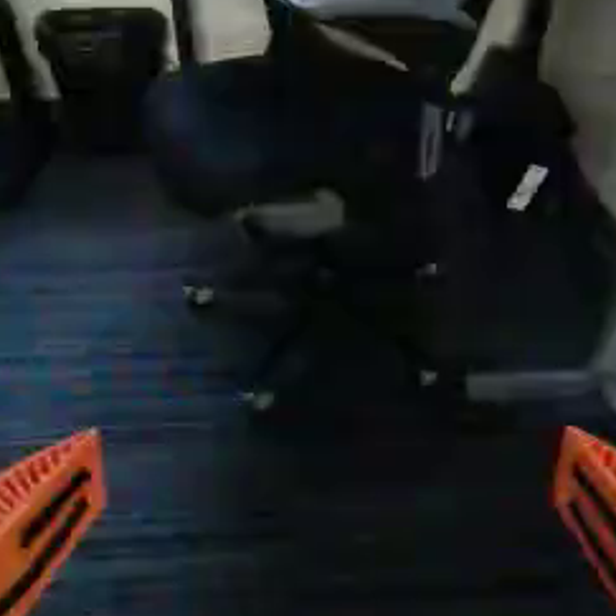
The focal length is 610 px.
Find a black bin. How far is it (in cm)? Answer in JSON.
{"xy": [105, 54], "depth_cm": 183.7}
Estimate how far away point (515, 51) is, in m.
2.057
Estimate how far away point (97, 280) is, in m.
1.560
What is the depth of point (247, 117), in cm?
104.6
